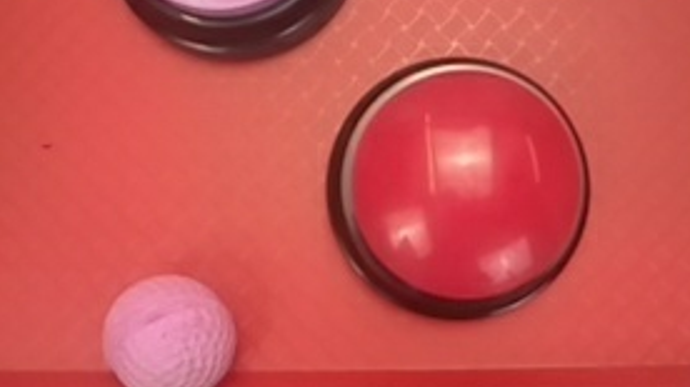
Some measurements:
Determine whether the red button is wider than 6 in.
no
